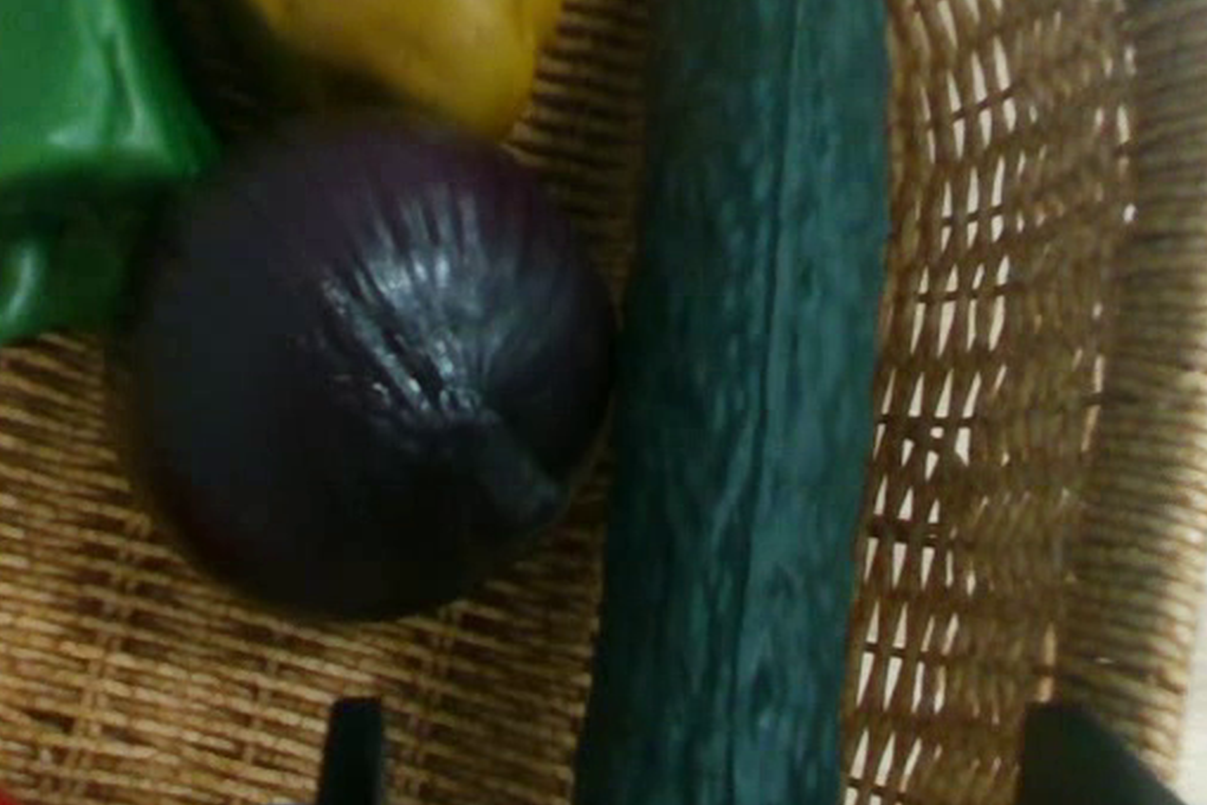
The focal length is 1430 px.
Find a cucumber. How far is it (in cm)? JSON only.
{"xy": [706, 803], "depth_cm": 18.3}
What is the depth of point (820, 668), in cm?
19.0
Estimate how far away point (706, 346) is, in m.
0.205
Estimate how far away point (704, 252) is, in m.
0.211
